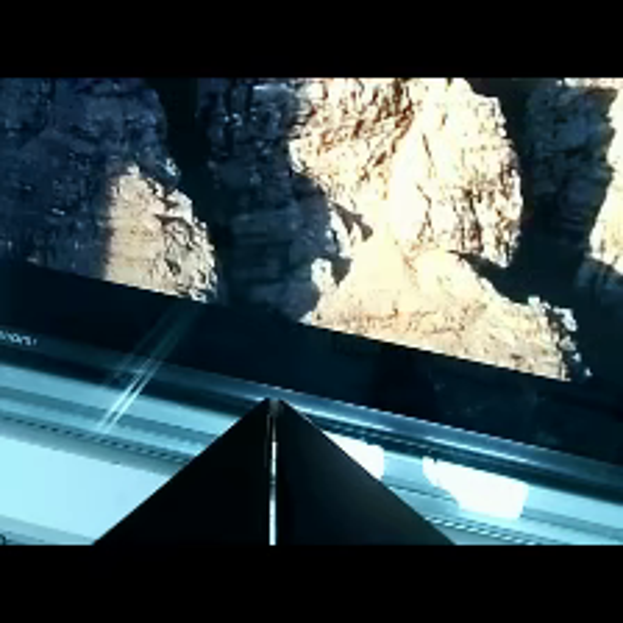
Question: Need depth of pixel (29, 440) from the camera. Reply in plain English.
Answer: About 39.3 cm.

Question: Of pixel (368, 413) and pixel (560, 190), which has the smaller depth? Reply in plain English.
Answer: Going with pixel (560, 190).

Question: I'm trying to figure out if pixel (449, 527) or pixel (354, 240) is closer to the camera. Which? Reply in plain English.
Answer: Pretty sure it's pixel (354, 240).

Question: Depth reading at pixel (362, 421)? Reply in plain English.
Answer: 35.2 cm or so.

